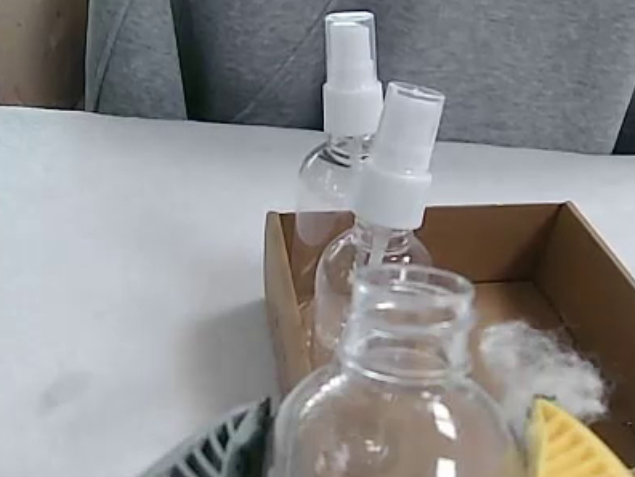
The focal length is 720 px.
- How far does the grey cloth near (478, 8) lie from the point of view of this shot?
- Depth: 0.441 metres.
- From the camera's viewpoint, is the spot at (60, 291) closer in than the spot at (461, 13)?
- Yes.
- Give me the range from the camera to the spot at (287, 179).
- Estimated at 0.453 metres.
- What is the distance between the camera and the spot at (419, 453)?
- I'd say 0.107 metres.
